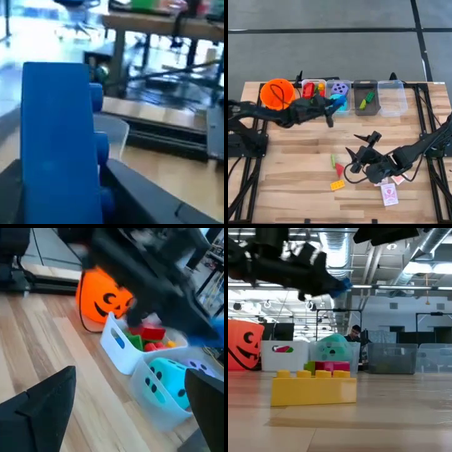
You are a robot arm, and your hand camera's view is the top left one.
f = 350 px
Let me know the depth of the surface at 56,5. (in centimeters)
~457.6 cm
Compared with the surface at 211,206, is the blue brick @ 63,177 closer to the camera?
Yes
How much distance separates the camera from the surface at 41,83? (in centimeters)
~10.0 cm
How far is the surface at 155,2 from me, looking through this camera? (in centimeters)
~190.3 cm
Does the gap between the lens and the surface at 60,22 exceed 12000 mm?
No
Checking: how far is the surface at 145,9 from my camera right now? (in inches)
~75.4 in
